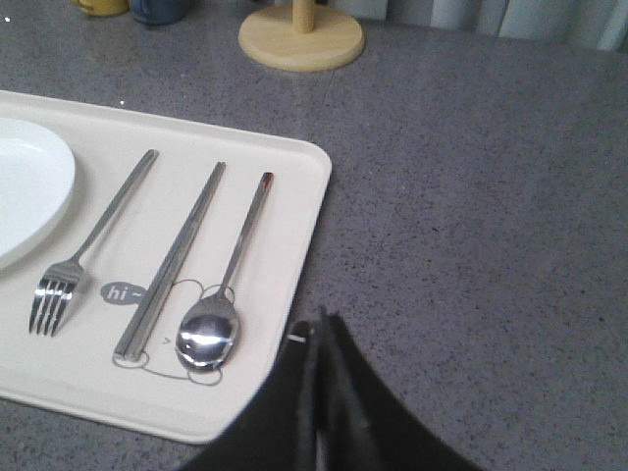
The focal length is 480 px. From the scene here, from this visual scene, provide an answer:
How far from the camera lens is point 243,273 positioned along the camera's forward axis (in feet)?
1.115

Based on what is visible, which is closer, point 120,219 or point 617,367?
point 617,367

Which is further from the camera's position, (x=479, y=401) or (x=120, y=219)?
(x=120, y=219)

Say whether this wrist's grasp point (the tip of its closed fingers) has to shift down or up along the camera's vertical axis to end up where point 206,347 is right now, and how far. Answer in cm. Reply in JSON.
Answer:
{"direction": "down", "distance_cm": 4.3}

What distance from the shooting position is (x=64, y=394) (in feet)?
0.899

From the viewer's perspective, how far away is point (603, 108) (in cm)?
50.9

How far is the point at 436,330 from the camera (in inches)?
12.43

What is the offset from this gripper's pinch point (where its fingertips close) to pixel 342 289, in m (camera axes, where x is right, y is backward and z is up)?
(0.019, -0.219, -0.014)

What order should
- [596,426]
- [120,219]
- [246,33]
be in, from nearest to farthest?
[596,426] → [120,219] → [246,33]

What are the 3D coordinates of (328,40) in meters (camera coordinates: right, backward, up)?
(0.020, -0.558, 0.211)

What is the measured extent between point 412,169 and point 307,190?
0.327 ft

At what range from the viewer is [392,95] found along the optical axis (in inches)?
20.06

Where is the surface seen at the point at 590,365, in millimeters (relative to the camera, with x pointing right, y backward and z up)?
(174, -304, -88)

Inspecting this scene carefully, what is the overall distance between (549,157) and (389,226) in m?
0.184

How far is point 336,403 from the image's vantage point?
0.079m

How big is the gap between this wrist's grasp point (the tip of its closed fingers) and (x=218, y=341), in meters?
0.191

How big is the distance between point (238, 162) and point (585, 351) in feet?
0.965

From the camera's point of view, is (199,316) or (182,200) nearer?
(199,316)

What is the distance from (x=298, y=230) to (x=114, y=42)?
0.356 m

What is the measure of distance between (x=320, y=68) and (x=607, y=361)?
15.35 inches

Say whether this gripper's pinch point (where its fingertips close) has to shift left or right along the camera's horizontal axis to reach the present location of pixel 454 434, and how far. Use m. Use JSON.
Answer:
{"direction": "right", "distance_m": 0.077}

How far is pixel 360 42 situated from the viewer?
56.4 centimetres

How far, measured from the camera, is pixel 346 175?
41.8cm

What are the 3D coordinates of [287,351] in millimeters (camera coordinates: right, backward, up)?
(-5, -96, -25)

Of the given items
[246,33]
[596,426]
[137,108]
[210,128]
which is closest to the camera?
[596,426]

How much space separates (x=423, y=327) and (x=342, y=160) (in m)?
0.175

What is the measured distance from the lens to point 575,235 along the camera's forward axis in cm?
38.0
